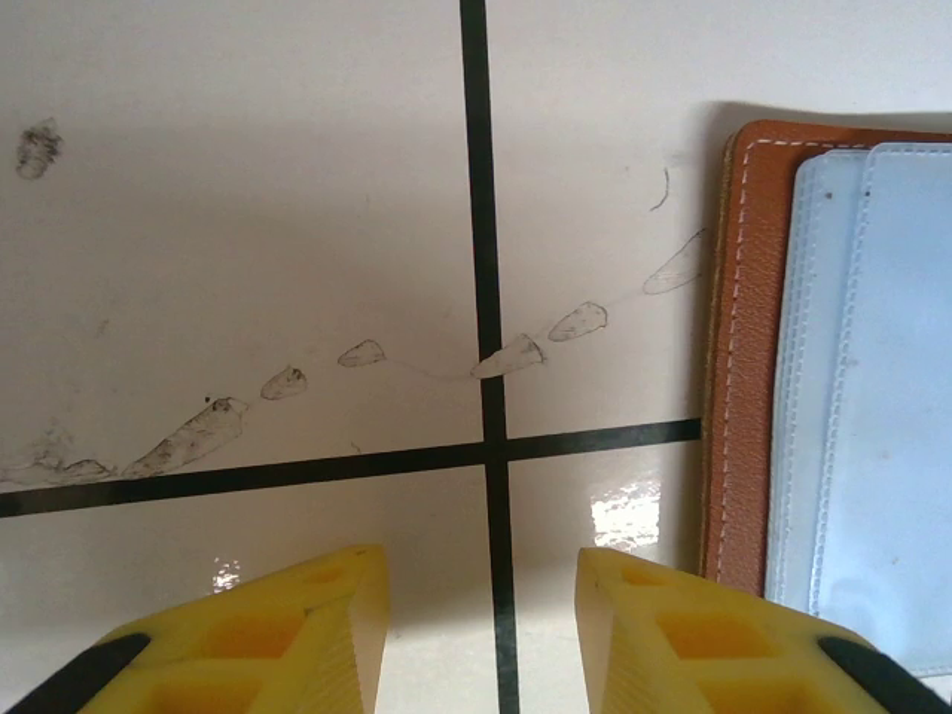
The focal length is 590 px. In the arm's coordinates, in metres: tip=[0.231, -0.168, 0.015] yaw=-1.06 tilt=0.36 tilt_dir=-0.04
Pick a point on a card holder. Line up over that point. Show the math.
Card holder: at (740, 342)
Going straight down, the gripper lands at: (471, 547)
Error right in the image: about 0.045 m
Error up in the image: about 0.035 m
Image right, in the arm's axes = (cos(yaw), sin(yaw)) = (cos(-1.06), sin(-1.06)) = (0.489, -0.872)
Image up, in the arm's axes = (-sin(yaw), cos(yaw)) = (0.872, 0.489)
Move = error right * image right + error up * image up = 0.045 * (0.489, -0.872) + 0.035 * (0.872, 0.489) = (0.053, -0.022) m
Goal = tip + move = (0.231, -0.168) + (0.053, -0.022) = (0.284, -0.190) m
Length of the move = sqrt(0.053^2 + (-0.022)^2) = 0.057 m
Lined up before moving (within 0.02 m)? 0.057 >= 0.02, so no
